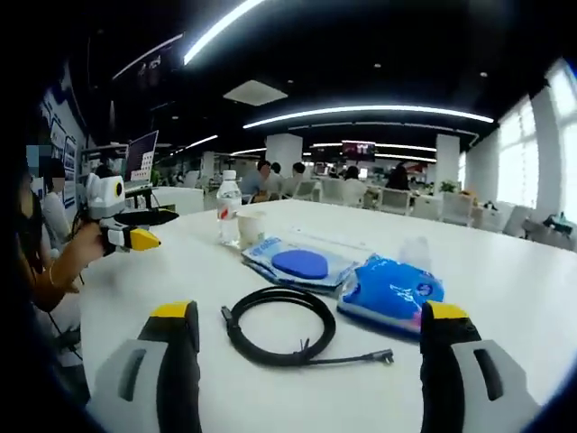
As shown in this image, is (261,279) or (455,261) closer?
(261,279)

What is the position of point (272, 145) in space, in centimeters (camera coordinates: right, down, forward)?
(-90.5, -200.3, 493.8)

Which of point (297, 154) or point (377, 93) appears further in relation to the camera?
point (297, 154)

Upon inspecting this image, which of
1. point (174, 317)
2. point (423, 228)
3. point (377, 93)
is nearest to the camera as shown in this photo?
point (174, 317)

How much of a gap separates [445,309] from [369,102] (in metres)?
4.804

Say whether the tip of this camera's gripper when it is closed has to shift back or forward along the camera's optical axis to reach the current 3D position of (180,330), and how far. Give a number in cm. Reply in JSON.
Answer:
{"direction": "back", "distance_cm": 6.5}

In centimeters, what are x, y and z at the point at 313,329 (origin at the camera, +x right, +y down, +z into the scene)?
(0.9, 13.0, 19.8)

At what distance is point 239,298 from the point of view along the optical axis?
0.247 m

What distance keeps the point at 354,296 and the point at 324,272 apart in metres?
0.105

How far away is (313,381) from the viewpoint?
0.127 meters

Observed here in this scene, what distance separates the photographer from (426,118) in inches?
153.80

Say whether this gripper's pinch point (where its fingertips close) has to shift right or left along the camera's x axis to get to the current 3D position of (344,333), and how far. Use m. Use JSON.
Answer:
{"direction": "right", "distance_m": 0.034}

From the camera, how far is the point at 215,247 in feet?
1.372

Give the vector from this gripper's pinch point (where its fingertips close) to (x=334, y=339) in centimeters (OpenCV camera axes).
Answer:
(2.0, 8.0, 5.4)

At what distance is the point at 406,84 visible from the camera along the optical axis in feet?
8.380

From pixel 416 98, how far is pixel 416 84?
62.7cm

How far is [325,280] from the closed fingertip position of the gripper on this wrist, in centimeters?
17.7

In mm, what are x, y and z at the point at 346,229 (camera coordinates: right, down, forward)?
(136, 36, 627)

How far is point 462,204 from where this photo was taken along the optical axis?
2.142m

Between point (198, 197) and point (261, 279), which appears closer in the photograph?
point (261, 279)

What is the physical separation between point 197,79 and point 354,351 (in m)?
4.286

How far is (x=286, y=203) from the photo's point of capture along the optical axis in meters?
1.103

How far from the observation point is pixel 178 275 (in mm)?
276

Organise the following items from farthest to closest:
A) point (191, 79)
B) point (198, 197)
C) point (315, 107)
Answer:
point (315, 107) → point (191, 79) → point (198, 197)

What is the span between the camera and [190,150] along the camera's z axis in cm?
499.5

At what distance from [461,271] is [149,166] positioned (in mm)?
1157

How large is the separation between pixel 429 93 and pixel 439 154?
8.158 ft
